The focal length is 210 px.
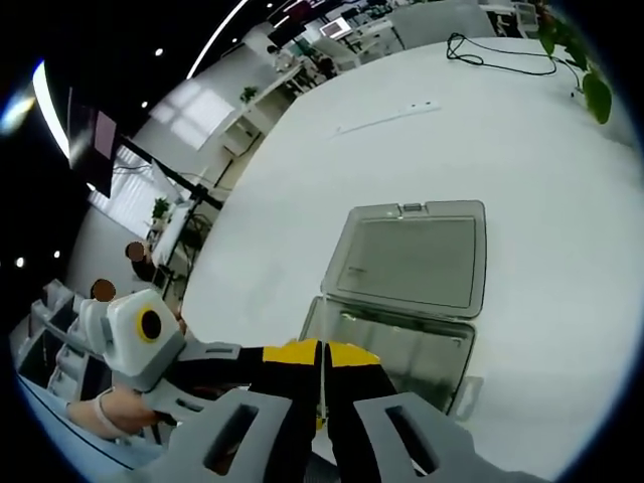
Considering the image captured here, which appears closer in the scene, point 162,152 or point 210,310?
point 210,310

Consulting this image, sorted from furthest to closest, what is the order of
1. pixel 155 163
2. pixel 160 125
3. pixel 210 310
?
pixel 160 125
pixel 155 163
pixel 210 310

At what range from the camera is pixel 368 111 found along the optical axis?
1.415ft

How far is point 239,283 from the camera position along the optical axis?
412 millimetres

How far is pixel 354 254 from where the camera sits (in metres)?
0.240

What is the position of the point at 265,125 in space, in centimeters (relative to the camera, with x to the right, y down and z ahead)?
(-103.6, -216.7, 329.0)

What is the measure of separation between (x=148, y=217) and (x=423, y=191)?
16.229 ft

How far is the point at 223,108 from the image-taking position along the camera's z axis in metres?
3.863

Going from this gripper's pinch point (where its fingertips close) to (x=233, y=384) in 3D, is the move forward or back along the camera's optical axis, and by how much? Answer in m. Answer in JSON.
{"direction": "forward", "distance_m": 0.020}

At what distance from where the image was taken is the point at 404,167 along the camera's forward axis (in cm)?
28.8

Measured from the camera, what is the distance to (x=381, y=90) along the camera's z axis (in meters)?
0.456

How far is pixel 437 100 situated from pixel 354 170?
0.801ft

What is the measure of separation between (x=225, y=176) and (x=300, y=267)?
472.8 cm

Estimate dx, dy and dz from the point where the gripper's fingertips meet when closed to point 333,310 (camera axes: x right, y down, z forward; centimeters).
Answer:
(0.9, 1.7, 12.6)

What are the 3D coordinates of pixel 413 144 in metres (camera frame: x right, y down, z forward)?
(0.147, -0.166, 0.297)

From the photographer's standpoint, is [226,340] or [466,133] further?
[226,340]

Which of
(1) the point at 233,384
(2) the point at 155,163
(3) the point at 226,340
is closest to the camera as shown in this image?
(1) the point at 233,384

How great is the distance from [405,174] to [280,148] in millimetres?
503

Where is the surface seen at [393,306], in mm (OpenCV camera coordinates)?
(63, 54, 175)

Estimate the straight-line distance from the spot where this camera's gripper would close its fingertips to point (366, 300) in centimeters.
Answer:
8.0

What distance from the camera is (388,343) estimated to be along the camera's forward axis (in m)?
0.192

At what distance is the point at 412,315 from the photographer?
6.30 inches

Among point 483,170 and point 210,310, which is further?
point 210,310

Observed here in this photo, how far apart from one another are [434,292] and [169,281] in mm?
4002

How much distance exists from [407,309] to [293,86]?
427.3cm

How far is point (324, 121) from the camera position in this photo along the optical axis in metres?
0.548

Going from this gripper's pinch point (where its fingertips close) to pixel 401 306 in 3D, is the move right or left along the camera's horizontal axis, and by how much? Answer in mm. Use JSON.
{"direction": "right", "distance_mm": 65}
